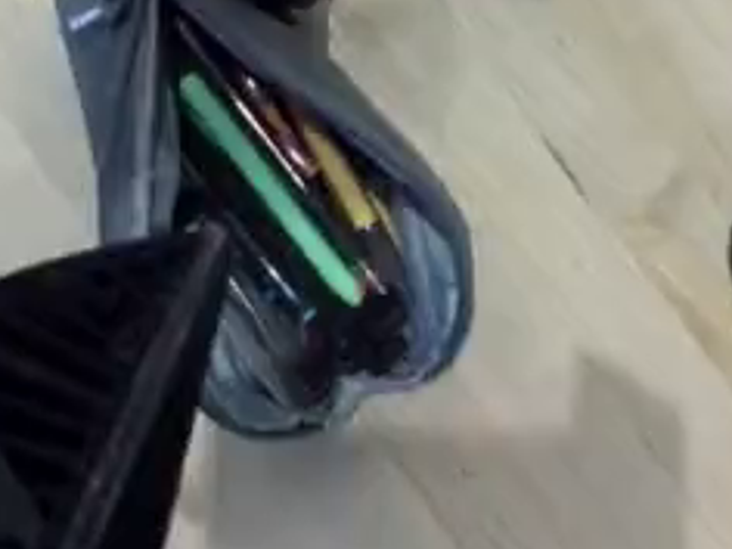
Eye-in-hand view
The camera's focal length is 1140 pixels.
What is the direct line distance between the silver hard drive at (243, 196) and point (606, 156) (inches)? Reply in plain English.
No silver hard drive in view, so I can't say.

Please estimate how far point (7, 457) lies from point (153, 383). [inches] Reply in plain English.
Close to 0.8 inches.

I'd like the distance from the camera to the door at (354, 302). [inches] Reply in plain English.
There isn't a door in this view.

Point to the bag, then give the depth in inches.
(255, 203), 17.8 inches

